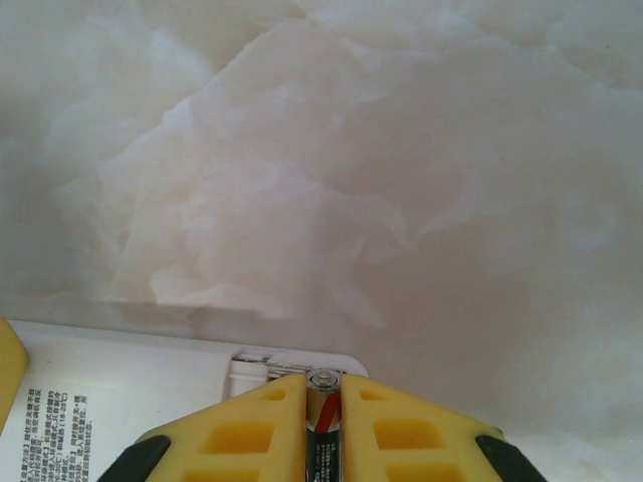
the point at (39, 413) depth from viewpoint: 0.108 m
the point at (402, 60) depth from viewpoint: 0.112 m
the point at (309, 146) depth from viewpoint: 0.115 m
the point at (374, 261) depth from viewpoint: 0.111 m
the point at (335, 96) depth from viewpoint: 0.115 m
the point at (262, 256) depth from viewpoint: 0.117 m
